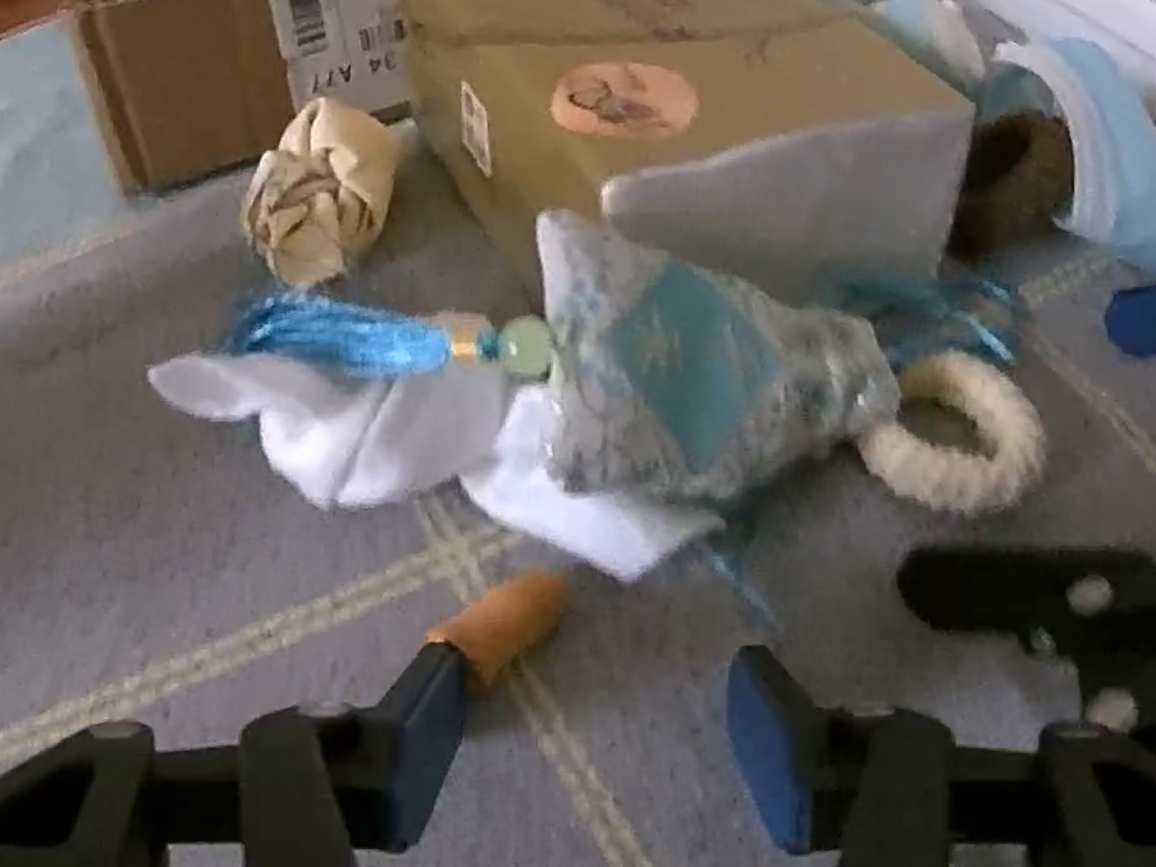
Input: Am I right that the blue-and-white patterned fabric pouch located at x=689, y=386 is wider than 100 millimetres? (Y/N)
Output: N
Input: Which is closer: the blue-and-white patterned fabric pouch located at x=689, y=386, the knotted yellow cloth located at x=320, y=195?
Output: blue-and-white patterned fabric pouch
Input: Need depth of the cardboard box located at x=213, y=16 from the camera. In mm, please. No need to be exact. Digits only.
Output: 234
